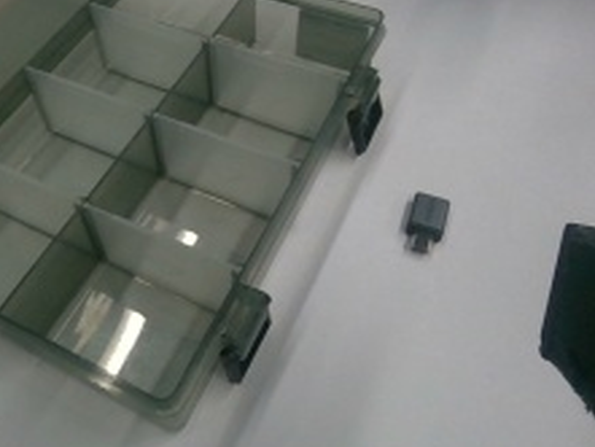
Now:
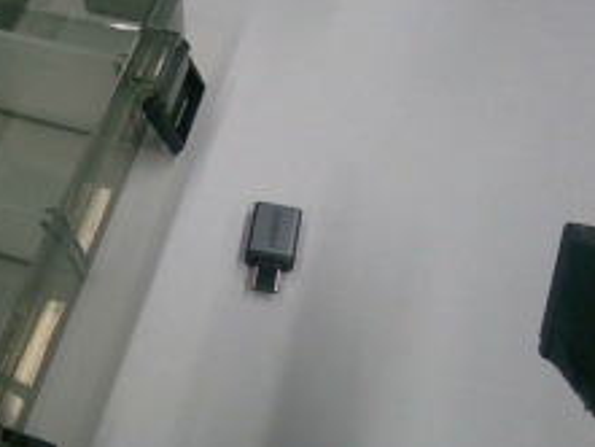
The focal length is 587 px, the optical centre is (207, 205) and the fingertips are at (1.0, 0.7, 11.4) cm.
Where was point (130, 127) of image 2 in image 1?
[332, 128]
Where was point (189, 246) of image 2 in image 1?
[365, 216]
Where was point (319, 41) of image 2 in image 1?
[468, 94]
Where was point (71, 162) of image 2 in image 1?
[283, 152]
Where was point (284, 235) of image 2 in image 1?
[436, 216]
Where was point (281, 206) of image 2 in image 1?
[435, 197]
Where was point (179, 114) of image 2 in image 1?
[365, 128]
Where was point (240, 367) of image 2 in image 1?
[399, 298]
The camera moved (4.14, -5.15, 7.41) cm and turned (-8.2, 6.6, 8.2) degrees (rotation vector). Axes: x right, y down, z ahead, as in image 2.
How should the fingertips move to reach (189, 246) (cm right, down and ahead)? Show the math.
In image 1: (365, 216)
Lens distortion: small
Corrected for the turn = (365, 216) rotated by (8.2, -6.6, -8.2) degrees = (290, 115)
Parallax in y = 115 − 246 = -131 px
Pixels from centre = 115 − 205 = -90 px
Depth = (focal length × move down − pixels from centre × move ahead) / parallax = (587 × (-5.15) − (-90) × 7.41) / (-131) = (-3023.05 − (-666.9)) / (-131) = -2356.15 / (-131) = 18.0 cm
Right of the camera = (x − centre x) × depth / focal length = (189 − 207) × 18.0 / 587 = -0.6 cm
Down from the camera = (y − centre y) × depth / focal length = (246 − 205) × 18.0 / 587 = 1.3 cm
Offset = (right, down, depth) − fingertips = (-0.6, 1.3, 18.0) − (1.0, 0.7, 11.4) = (-1.6, 0.6, 6.6) cm
Between the fingers? no
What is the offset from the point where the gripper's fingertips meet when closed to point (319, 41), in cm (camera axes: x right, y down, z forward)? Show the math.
In image 1: (468, 94)
Lens distortion: small
Corrected for the turn = (468, 94) rotated by (8.2, -6.6, -8.2) degrees = (376, -21)
Parallax in y = -21 − 41 = -62 px
Pixels from centre = -21 − 205 = -226 px
Depth = (focal length × move down − pixels from centre × move ahead) / parallax = (587 × (-5.15) − (-226) × 7.41) / (-62) = (-3023.05 − (-1674.66)) / (-62) = -1348.39 / (-62) = 21.7 cm
Right of the camera = (x − centre x) × depth / focal length = (319 − 207) × 21.7 / 587 = 4.1 cm
Down from the camera = (y − centre y) × depth / focal length = (41 − 205) × 21.7 / 587 = -6.1 cm
Offset = (right, down, depth) − fingertips = (4.1, -6.1, 21.7) − (1.0, 0.7, 11.4) = (3.1, -6.8, 10.3) cm
Between the fingers? no
